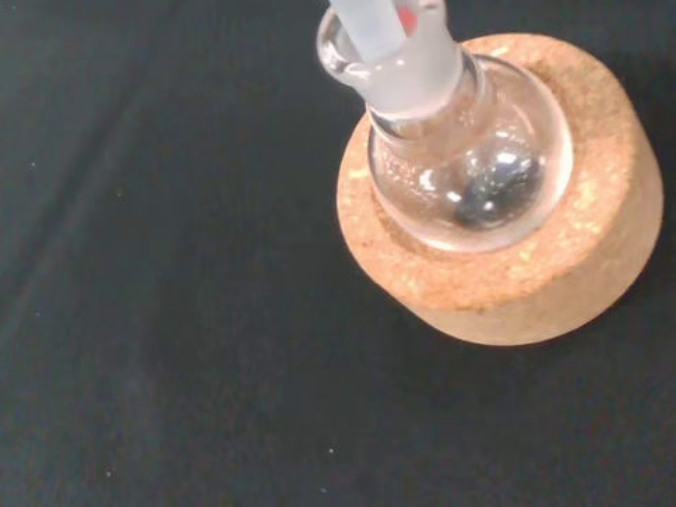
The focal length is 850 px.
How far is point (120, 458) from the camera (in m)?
0.269
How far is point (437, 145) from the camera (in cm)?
19.7
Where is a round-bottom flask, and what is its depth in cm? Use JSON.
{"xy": [471, 143], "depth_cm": 19.7}
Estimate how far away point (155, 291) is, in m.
0.294
